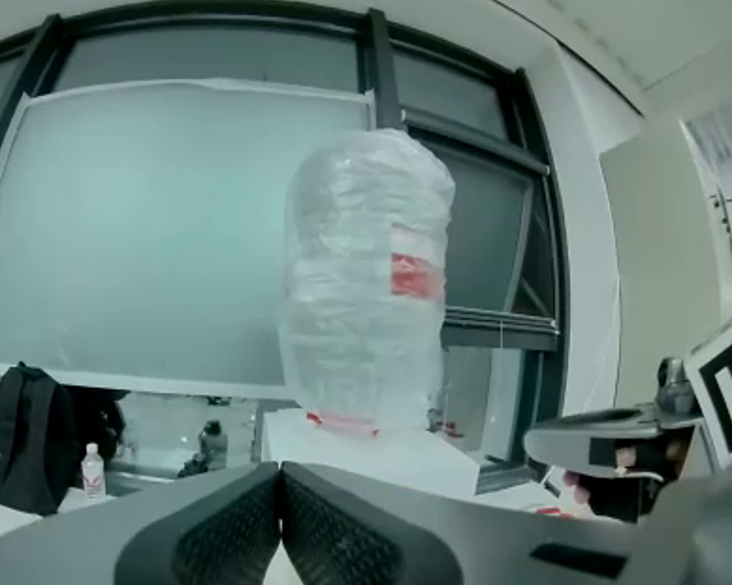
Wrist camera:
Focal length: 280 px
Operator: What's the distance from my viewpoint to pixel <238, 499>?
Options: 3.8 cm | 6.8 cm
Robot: 6.8 cm
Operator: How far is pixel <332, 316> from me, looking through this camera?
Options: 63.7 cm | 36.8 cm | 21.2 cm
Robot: 36.8 cm
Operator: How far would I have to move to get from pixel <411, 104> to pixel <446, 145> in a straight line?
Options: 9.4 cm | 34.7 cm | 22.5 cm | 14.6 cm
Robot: 34.7 cm
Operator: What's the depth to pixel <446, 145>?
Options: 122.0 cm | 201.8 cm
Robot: 122.0 cm
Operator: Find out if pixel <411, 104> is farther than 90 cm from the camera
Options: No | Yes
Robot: Yes
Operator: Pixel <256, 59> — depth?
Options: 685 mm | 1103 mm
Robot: 1103 mm
